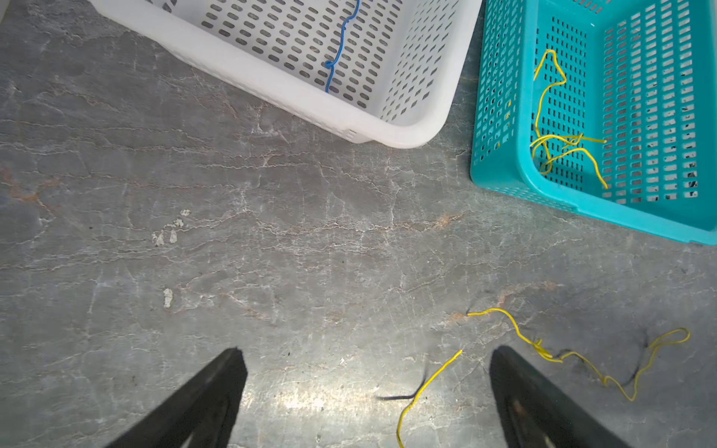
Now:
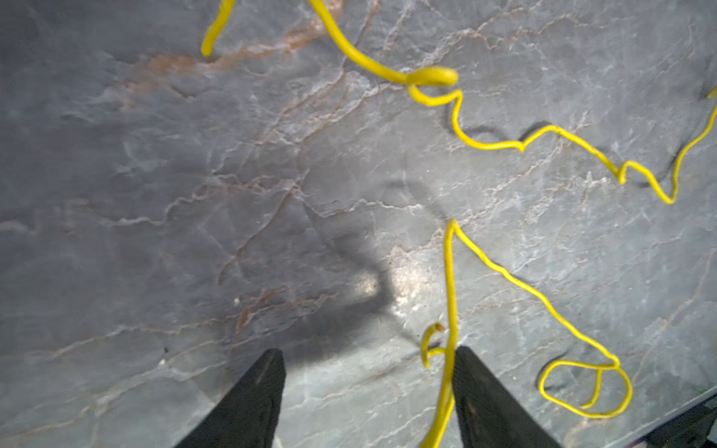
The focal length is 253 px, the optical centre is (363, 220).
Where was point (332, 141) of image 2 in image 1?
[495, 345]
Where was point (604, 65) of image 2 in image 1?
[594, 328]
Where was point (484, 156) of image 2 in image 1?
[545, 359]
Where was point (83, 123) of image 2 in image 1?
[434, 330]
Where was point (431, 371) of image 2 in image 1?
out of view
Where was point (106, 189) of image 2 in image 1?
[433, 351]
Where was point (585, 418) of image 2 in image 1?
out of view
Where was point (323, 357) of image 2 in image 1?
[479, 436]
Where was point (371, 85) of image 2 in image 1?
[509, 327]
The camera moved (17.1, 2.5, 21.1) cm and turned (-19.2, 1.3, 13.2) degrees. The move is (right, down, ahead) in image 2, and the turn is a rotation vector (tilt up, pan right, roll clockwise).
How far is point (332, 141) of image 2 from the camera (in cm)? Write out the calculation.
Same point in image 1: (495, 345)
Lens distortion: small, but non-square pixels can throw off triangulation
Estimated depth ≈ 10.2 cm
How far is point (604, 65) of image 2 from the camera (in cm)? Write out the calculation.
Same point in image 1: (594, 328)
Lens distortion: small, but non-square pixels can throw off triangulation
Estimated depth ≈ 13.9 cm
